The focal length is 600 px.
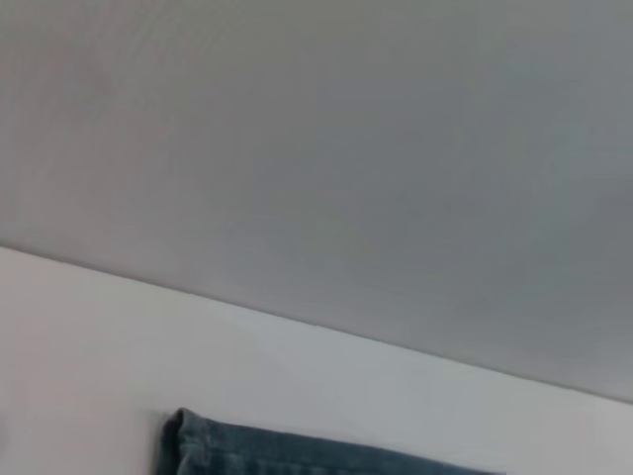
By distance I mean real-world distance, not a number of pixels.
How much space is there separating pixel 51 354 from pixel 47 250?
0.062 m

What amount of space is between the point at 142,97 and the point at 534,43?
0.173 metres

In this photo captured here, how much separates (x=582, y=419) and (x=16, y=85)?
20.75 inches

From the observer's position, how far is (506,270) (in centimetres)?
41.3

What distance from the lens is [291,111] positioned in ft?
0.914

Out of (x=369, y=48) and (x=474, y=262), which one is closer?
(x=369, y=48)

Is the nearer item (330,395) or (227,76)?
(227,76)

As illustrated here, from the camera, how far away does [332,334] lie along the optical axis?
0.419m

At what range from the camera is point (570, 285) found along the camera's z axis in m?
0.439

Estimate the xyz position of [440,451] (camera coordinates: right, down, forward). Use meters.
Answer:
(0.088, 0.142, 0.408)

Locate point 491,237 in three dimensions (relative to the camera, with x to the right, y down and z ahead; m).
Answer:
(0.114, -0.001, 0.381)

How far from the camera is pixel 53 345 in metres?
0.293

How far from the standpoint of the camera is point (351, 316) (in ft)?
1.407

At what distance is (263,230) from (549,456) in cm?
31.2

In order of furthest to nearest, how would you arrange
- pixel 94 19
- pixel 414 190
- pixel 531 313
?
pixel 531 313 > pixel 414 190 > pixel 94 19

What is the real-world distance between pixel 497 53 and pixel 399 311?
21.4cm

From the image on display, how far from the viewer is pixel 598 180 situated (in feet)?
1.156

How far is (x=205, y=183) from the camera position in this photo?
0.307 m

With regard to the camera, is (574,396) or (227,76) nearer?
(227,76)

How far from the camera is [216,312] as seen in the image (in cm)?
36.8

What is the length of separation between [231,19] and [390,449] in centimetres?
27.3

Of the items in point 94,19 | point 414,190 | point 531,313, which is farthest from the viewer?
point 531,313

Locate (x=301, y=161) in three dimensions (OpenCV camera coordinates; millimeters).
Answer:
(-4, -40, 305)
